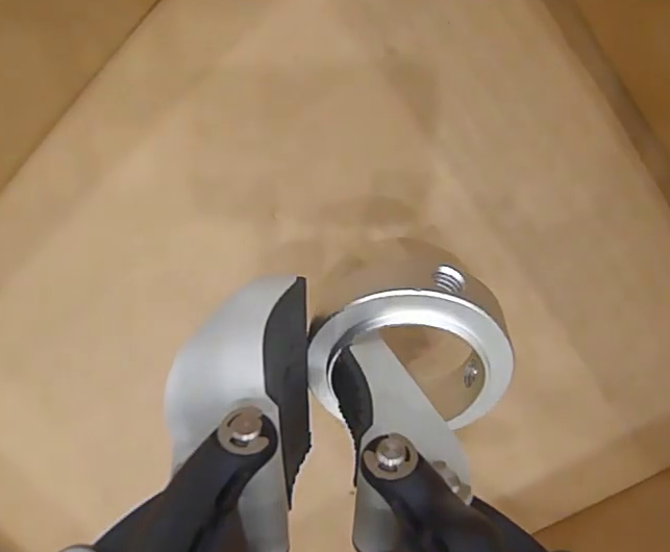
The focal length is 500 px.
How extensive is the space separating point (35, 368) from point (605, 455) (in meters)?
0.196

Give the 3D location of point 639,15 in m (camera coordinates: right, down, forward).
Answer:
(0.058, -0.050, 0.099)

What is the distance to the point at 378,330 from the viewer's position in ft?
0.358

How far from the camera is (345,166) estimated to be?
140 mm

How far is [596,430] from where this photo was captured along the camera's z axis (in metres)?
0.152

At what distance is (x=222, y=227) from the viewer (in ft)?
0.490

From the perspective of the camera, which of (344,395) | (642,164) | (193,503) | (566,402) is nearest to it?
(193,503)

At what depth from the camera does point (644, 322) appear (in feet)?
0.463

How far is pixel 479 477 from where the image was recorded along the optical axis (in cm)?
16.1

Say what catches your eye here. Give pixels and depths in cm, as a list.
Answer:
- brown cardboard box (89,241): 15.6 cm

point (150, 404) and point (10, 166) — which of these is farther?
point (150, 404)

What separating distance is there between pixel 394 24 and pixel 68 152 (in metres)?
0.099

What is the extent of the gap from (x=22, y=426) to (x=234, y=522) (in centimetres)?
15.0

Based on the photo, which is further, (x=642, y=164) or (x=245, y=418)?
(x=642, y=164)

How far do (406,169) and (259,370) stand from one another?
0.258 ft

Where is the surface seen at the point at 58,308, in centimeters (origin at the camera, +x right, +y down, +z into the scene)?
(-9.3, 1.1, 16.4)

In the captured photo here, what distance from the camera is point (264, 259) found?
0.150 meters

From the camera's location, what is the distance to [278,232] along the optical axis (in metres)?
0.147
